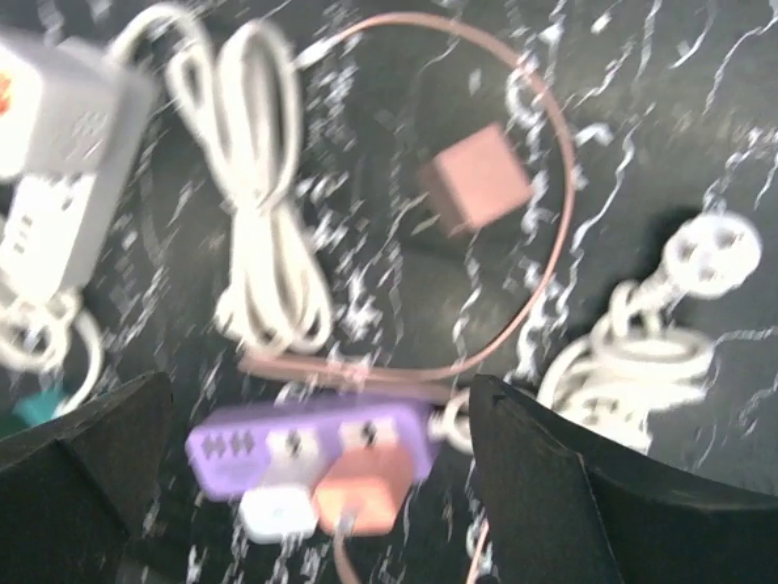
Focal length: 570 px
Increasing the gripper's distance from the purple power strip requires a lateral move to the right.
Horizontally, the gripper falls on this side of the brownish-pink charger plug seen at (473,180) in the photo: left
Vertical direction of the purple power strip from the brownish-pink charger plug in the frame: down
